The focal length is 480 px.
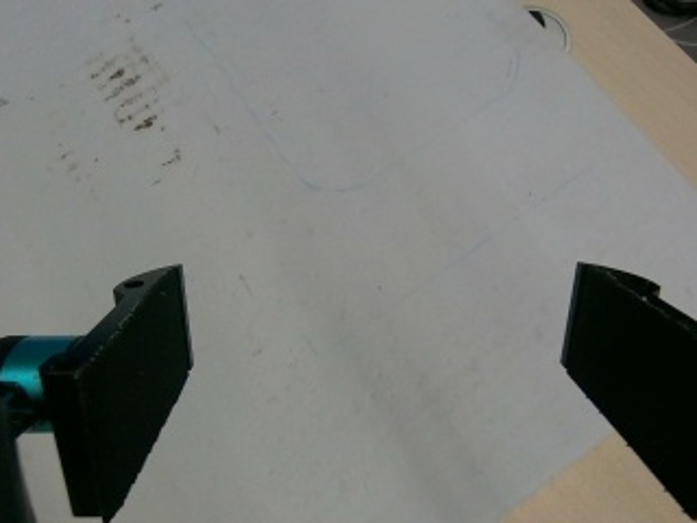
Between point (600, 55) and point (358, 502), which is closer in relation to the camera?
point (358, 502)

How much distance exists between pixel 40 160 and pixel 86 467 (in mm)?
302

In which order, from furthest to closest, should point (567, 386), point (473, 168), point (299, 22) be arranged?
point (299, 22) > point (473, 168) > point (567, 386)

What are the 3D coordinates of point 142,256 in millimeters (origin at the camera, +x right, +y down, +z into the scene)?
(-125, -3, 282)

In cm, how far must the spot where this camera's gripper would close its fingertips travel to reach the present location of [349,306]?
16.6

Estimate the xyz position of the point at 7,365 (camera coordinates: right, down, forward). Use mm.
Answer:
(-53, 16, 70)

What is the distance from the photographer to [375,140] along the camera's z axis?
1.008 feet

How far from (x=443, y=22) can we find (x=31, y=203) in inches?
11.84

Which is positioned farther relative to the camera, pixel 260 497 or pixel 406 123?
pixel 406 123

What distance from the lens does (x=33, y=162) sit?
29.7cm

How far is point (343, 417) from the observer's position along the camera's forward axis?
26.1cm

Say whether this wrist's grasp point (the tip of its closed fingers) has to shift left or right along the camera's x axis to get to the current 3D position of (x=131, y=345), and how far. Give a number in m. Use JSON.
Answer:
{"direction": "left", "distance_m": 0.038}

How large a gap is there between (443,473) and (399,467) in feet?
0.077

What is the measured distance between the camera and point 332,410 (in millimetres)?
262

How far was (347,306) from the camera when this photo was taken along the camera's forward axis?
0.912ft

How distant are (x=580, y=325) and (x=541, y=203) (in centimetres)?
21.9

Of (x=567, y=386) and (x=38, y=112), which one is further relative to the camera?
(x=38, y=112)

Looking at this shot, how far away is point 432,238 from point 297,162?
98 millimetres

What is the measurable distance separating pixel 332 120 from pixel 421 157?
0.063 metres

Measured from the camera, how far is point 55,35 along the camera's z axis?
0.323 meters

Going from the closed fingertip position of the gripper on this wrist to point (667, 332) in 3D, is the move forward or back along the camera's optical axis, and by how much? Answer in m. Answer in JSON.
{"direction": "back", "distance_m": 0.038}

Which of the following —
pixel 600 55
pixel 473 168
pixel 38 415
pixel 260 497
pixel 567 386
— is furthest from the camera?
pixel 600 55

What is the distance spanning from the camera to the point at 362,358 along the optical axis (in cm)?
27.0

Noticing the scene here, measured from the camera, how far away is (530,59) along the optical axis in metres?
0.327

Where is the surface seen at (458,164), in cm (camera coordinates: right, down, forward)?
(7.0, -6.2, 30.5)

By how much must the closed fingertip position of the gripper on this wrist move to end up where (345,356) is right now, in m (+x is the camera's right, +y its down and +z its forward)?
(-0.005, 0.048, 0.158)

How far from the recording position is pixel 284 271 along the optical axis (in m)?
0.282
